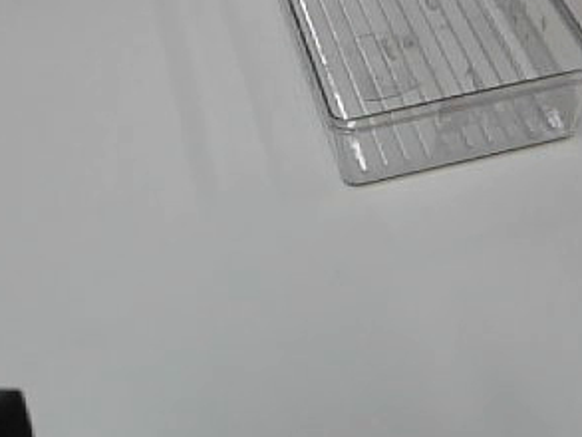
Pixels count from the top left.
Q1. Can you tell how far the surface at x=386, y=384 is from the camera?
A1. 403 mm

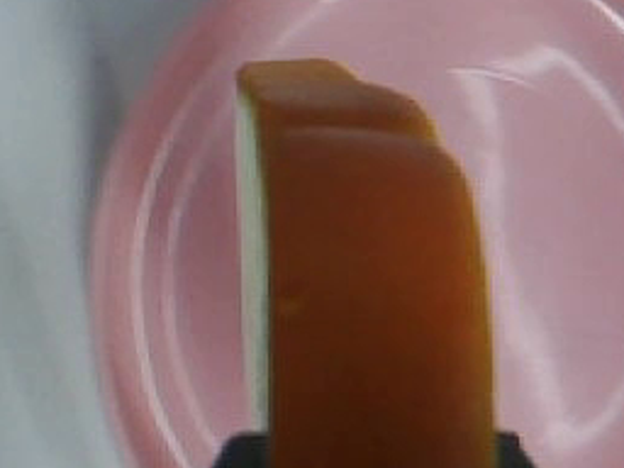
Q2. Can you tell how far the slice at x=371, y=332 is from the camera?
A2. 94 mm

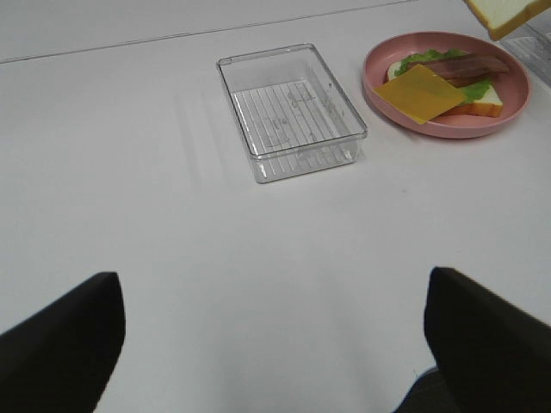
Q3. Can you tell how far the surface at x=172, y=64 is from the camera?
A3. 629 mm

